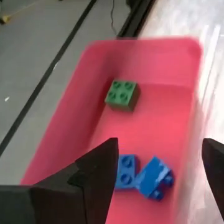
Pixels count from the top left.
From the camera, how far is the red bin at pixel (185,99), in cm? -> Its depth is about 22.7 cm.
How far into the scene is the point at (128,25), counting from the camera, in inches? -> Close to 12.0 in.
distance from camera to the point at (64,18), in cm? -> Looks like 205.9 cm.
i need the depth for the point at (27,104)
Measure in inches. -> It's roughly 64.8 in from the lens.
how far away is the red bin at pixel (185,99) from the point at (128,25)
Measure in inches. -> It comes to 6.0 in.
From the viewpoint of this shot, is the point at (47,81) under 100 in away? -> Yep.
